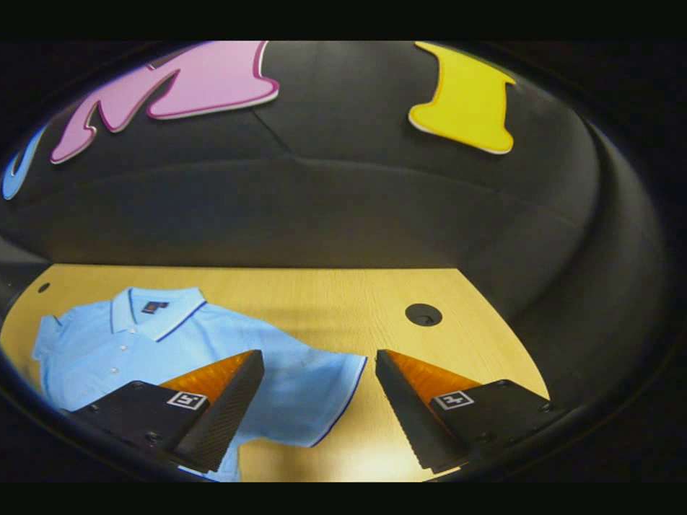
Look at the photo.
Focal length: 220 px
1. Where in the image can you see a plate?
not in the image
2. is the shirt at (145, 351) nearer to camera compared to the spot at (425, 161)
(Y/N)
Y
